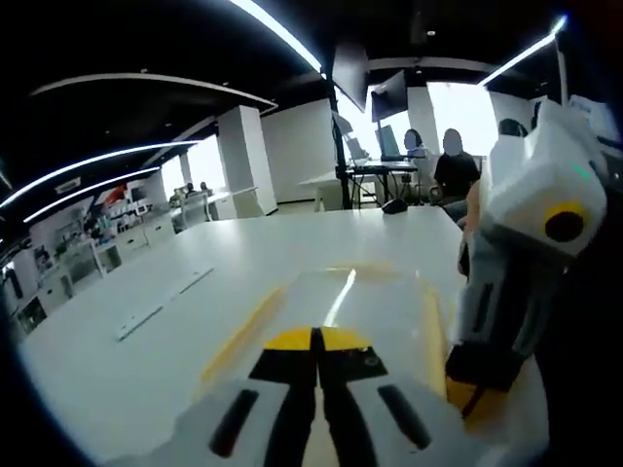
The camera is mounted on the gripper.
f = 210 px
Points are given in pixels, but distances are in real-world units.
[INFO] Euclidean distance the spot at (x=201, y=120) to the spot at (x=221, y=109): 0.7 m
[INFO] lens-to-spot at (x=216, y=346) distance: 0.2 m
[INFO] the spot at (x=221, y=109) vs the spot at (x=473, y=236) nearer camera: the spot at (x=473, y=236)
